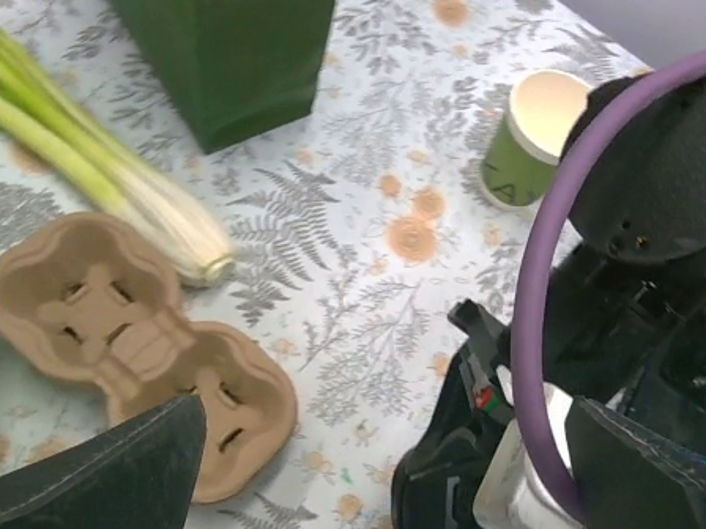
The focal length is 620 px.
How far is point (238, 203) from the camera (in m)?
0.522
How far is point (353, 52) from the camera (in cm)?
60.2
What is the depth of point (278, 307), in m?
0.503
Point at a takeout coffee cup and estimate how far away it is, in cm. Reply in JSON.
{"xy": [536, 136], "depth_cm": 48.6}
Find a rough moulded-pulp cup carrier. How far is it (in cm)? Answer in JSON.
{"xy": [150, 348], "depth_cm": 39.8}
